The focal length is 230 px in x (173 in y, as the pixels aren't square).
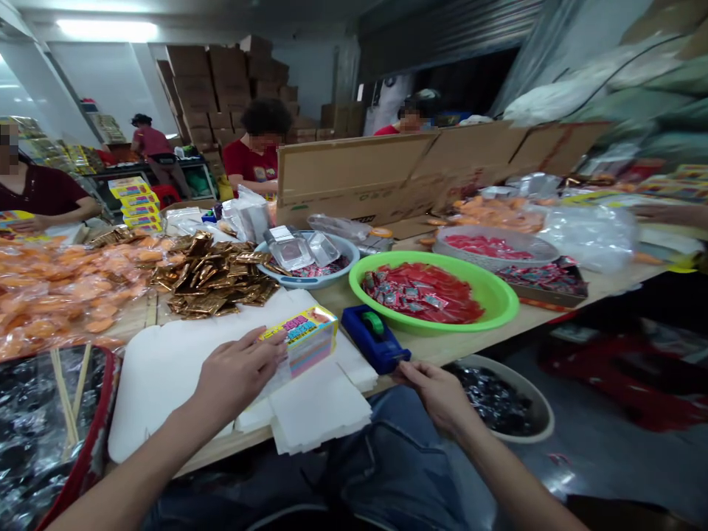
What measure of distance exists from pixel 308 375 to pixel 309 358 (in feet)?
0.155

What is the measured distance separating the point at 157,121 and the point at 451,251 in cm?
471.8

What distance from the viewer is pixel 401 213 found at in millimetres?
1002

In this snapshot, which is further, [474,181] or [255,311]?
[474,181]

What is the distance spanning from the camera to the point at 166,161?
2.191 metres

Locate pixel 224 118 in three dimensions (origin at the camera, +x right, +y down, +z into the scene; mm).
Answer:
(-1723, -2706, 2754)

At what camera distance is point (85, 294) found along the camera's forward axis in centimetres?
39.6

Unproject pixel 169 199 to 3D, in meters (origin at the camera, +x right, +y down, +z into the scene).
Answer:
(-2.482, -1.225, 2.566)

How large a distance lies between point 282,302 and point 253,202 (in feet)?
1.309

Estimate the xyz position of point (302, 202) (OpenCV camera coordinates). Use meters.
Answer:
(-0.140, -0.228, 0.611)

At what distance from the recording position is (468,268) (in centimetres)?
65.3

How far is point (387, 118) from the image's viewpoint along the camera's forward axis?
289.46 inches

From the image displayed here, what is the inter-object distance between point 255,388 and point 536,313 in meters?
0.653

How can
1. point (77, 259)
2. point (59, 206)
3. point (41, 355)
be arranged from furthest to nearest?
point (59, 206), point (77, 259), point (41, 355)

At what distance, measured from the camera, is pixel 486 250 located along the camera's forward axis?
76.2 cm

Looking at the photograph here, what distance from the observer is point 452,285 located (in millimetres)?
666

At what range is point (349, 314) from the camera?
19.15 inches

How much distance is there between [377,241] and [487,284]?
0.932ft

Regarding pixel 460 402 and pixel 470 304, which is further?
pixel 470 304

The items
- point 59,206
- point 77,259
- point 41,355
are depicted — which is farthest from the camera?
point 59,206

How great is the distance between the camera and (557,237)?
91.9 cm

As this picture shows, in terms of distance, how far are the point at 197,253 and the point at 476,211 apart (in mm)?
1037
